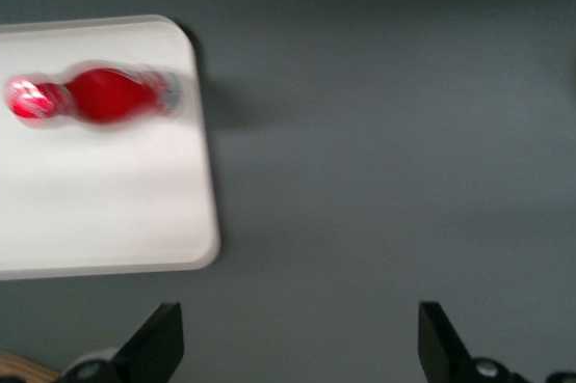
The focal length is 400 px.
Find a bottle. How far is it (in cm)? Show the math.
Position in the image: (104, 94)
Endpoints: (92, 69), (92, 122)
Apparent size = 122 - 69 = 53 px
True size ~ 4.1 cm
Distance from the camera = focal length * true size / apparent size = 400 * 4.1 / 53 = 30.9 cm
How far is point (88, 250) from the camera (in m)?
0.451
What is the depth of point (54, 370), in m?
0.488
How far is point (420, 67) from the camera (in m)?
0.408
